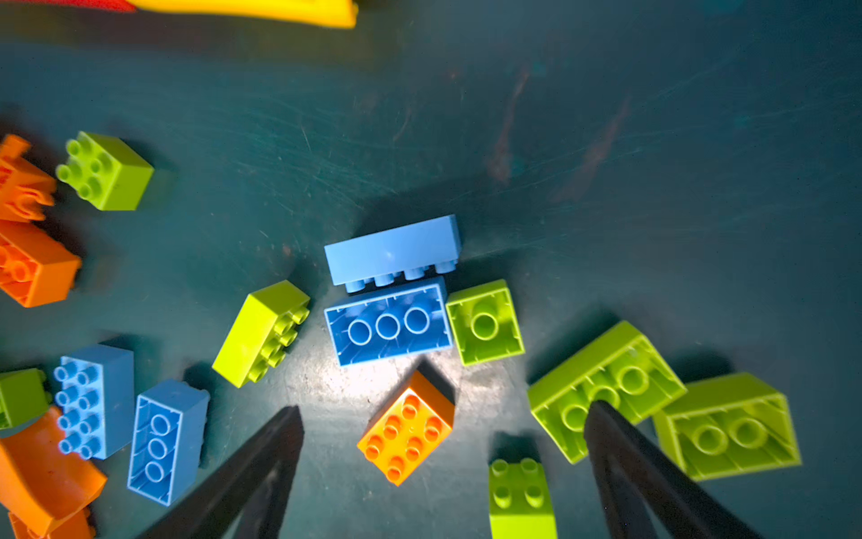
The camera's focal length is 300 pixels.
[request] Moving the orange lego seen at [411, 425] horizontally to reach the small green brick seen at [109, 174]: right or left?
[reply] Left.
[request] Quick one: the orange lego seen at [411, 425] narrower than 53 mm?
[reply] Yes.
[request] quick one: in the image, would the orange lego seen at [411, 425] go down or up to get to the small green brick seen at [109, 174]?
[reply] Up.
